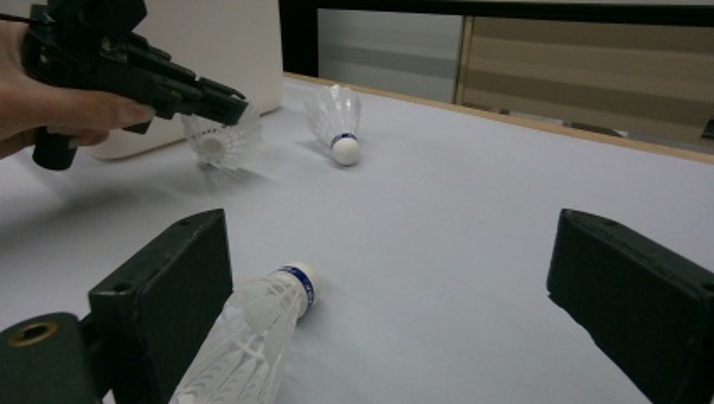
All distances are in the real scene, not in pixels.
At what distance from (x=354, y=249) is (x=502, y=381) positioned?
0.369 feet

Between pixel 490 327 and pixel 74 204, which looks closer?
pixel 490 327

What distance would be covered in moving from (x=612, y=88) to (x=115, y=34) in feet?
4.655

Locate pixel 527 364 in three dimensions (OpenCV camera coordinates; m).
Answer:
(0.078, 0.074, 0.164)

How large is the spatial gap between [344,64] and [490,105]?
723 mm

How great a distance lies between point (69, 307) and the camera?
0.195 meters

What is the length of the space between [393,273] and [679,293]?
0.161 m

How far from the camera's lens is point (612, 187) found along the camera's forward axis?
11.87 inches

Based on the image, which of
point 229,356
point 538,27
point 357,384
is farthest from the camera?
point 538,27

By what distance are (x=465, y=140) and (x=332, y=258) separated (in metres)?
0.236

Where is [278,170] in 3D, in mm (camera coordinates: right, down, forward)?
(-71, -28, 335)

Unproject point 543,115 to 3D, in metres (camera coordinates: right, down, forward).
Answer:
(0.698, -0.322, 1.362)

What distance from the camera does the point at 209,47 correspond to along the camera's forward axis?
0.375 meters

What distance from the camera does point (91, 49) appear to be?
0.715ft

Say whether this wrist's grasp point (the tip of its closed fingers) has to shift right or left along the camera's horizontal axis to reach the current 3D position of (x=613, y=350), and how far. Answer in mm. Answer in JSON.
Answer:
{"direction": "right", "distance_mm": 46}

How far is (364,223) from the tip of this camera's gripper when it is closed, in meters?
0.151

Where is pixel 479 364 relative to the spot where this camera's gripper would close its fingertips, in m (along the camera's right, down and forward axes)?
(0.047, 0.068, 0.053)

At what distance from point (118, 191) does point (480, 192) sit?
301 millimetres

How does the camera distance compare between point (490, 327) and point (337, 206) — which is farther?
point (337, 206)

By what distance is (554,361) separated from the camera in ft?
0.544

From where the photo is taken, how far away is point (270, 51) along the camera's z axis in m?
0.436

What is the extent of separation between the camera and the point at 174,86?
263 mm

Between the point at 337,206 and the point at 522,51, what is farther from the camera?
the point at 522,51

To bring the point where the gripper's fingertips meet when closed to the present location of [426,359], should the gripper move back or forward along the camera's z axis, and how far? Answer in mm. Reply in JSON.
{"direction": "forward", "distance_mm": 56}

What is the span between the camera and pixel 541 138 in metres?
0.400

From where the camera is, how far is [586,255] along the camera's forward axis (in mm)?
83

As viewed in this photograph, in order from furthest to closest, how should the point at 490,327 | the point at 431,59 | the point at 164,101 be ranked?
the point at 431,59
the point at 164,101
the point at 490,327
